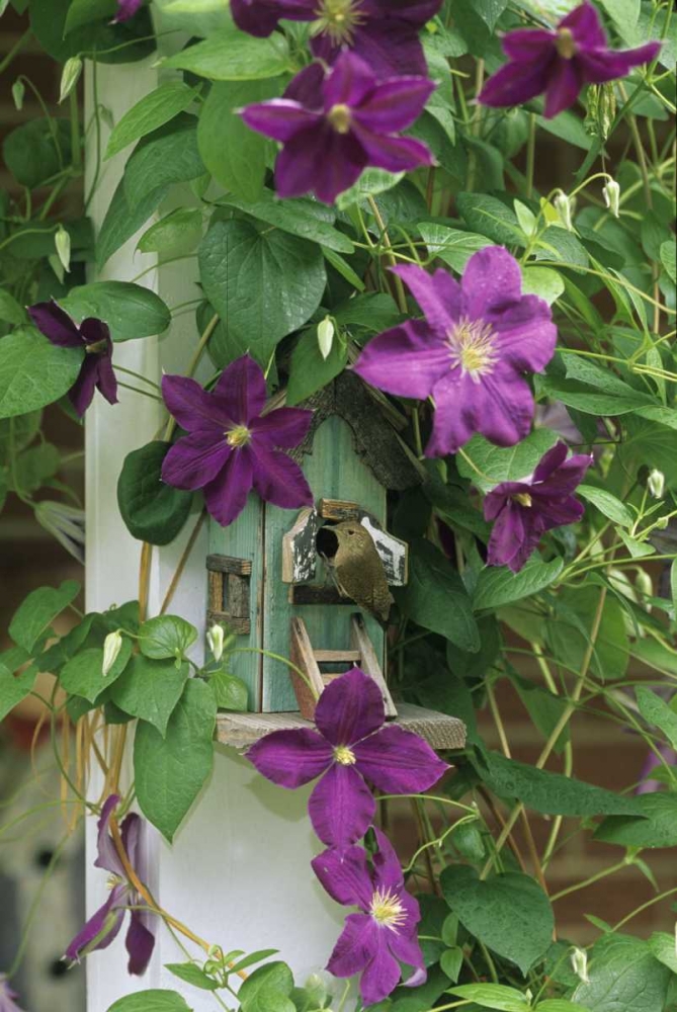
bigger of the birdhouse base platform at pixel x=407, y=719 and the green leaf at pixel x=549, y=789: the birdhouse base platform
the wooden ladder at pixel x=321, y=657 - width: 7 cm
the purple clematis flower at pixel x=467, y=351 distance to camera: 132 cm
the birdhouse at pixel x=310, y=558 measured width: 15 cm
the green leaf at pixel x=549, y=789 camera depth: 163 cm
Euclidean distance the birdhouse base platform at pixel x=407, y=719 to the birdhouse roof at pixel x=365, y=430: 23 cm
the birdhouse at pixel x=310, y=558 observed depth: 152 cm
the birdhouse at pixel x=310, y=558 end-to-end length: 26 cm
